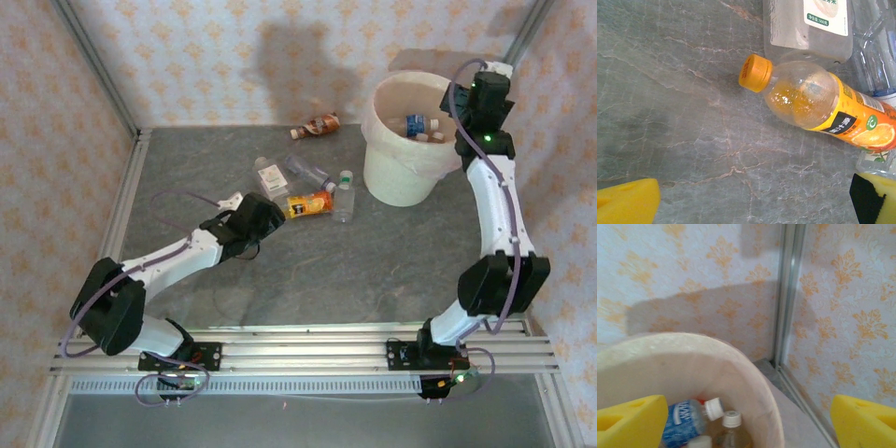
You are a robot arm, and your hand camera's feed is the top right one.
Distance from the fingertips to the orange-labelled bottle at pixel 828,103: 4.4 inches.
